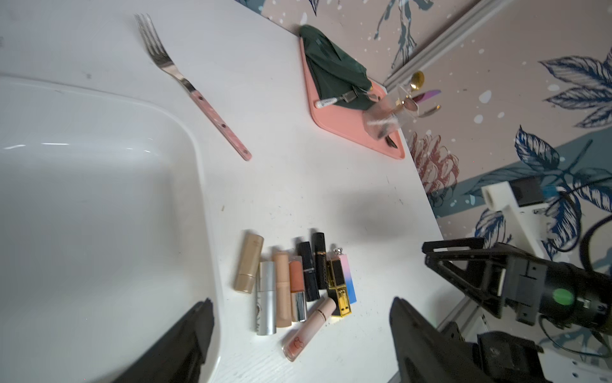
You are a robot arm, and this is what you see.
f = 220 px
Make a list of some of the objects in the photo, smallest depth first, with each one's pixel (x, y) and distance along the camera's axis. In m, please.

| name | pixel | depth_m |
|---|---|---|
| silver lipstick tube | [265, 318] | 0.245 |
| beige lipstick tube | [245, 280] | 0.247 |
| pink lip gloss tube | [294, 346] | 0.256 |
| beige lipstick tube | [280, 259] | 0.285 |
| fork with pink handle | [155, 48] | 0.291 |
| black lipstick tube | [312, 294] | 0.298 |
| gold black lipstick | [337, 290] | 0.319 |
| black lipstick tube | [318, 239] | 0.338 |
| clear plastic cup | [394, 111] | 0.544 |
| pink tray | [347, 123] | 0.545 |
| gold spoon | [417, 81] | 0.562 |
| dark green cloth | [334, 73] | 0.578 |

